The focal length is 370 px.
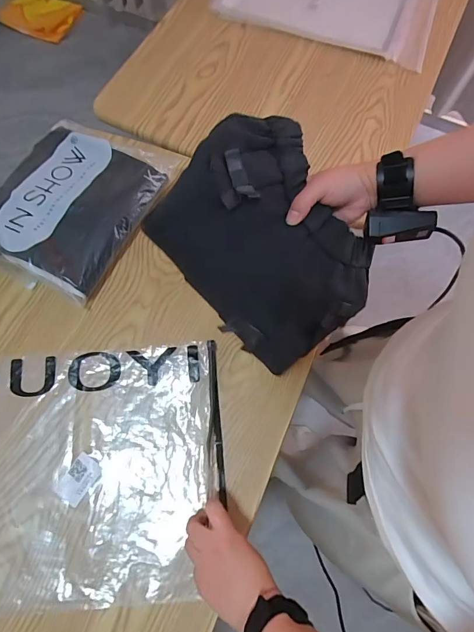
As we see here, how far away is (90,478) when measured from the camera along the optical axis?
49.9cm

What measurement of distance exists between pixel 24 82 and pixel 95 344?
6.092 feet

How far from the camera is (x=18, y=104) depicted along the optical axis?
1681 millimetres

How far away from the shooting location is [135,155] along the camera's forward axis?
2.025 ft

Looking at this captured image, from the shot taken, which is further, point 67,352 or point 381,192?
point 67,352

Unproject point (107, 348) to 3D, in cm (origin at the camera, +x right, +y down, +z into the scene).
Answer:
(-19.7, 5.0, 55.6)

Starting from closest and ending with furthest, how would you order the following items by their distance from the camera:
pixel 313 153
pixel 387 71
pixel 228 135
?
pixel 228 135 < pixel 313 153 < pixel 387 71

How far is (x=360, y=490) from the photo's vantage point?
40.4cm

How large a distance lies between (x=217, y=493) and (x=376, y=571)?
20.2cm

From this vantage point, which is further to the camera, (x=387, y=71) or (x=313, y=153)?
(x=387, y=71)

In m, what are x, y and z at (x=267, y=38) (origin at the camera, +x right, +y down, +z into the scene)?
(0.067, -0.608, 0.792)

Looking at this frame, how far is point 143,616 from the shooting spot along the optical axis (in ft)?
1.517

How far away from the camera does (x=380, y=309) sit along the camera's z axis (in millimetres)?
1455

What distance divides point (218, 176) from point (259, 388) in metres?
0.325

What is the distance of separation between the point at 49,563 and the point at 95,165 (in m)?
0.581

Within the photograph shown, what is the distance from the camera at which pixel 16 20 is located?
1.718 m

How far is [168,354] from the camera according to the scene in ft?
1.823

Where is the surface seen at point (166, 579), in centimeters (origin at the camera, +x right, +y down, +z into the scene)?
(-8.9, 32.7, 47.1)

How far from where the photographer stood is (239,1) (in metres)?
0.788

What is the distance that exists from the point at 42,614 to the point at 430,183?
2.198 ft

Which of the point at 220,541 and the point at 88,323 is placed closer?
the point at 220,541

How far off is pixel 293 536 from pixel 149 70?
1.282 metres

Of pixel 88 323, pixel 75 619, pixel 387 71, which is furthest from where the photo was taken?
pixel 387 71
